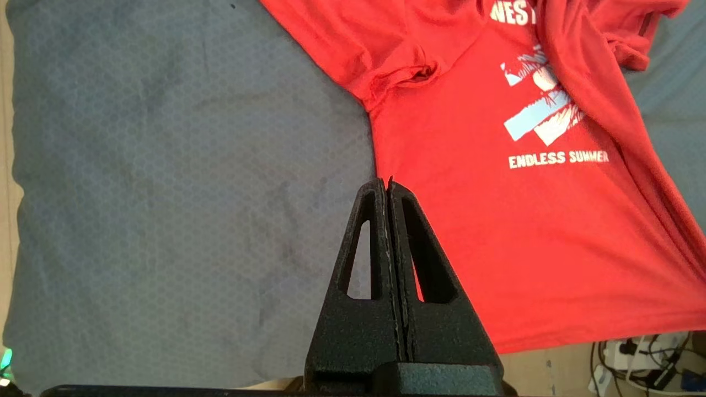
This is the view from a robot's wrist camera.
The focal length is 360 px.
Which would the camera see as farther away: the surface at x=345, y=312 or the sheet at x=166, y=166?
sheet at x=166, y=166

Report the depth value at the surface at x=48, y=132. Use centimetres.
25.8

Of the surface at x=99, y=140 and the surface at x=640, y=251, which one is farther from the camera?
surface at x=640, y=251

